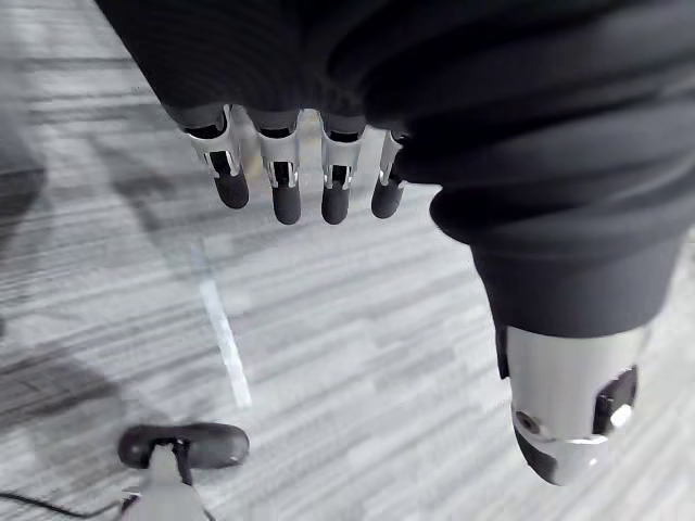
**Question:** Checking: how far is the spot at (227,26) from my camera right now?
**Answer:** 9.1 cm

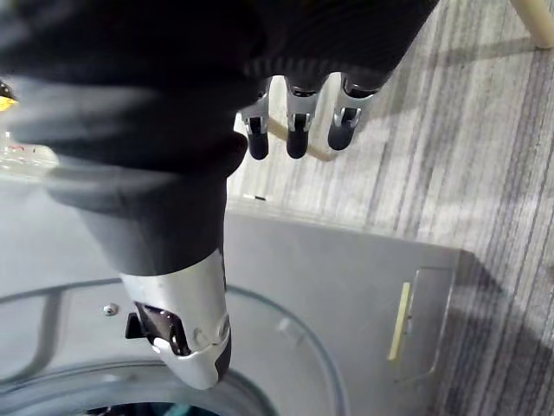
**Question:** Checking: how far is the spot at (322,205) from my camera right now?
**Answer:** 61.5 cm

